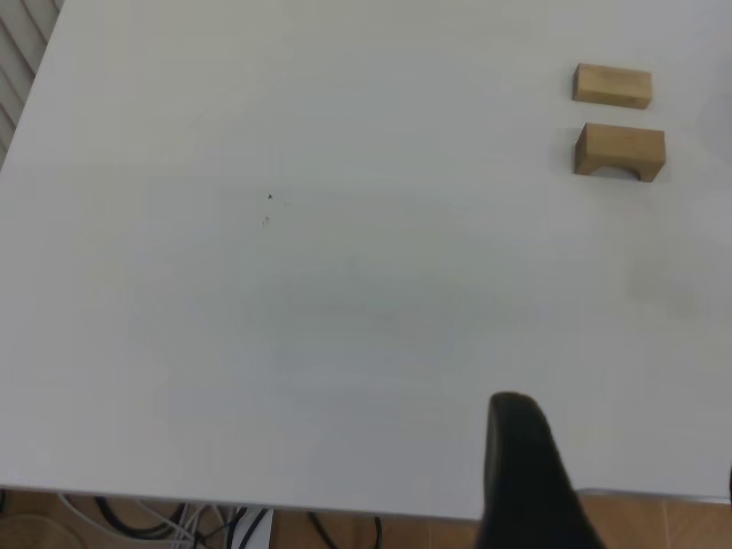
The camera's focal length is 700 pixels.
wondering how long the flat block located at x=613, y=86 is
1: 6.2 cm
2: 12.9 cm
1
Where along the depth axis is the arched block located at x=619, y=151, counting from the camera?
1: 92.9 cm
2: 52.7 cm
2
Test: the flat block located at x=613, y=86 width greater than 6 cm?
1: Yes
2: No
2
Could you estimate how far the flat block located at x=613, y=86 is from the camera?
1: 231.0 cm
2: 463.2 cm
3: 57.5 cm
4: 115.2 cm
3
